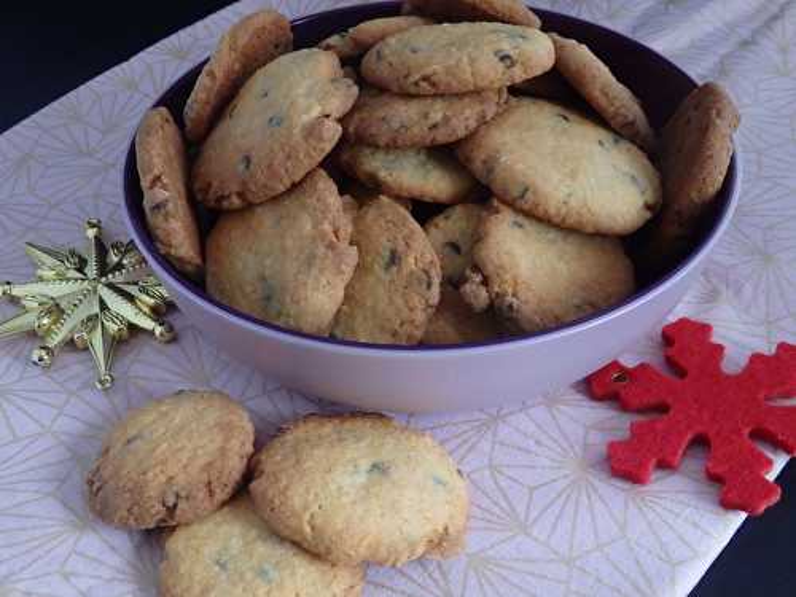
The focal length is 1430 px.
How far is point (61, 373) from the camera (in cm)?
49.4
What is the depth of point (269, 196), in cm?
44.5
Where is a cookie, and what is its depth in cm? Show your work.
Location: (362, 491)
Endpoints: (253, 468), (467, 511)
Size in the image = sqrt((467 - 253)**2 + (511 - 468)**2) = 218 px
Real size ~ 6.3 cm
Depth = focal length * real size / size in the image = 1430 * 6.3 / 218 = 41.3 cm
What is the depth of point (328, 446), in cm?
42.8
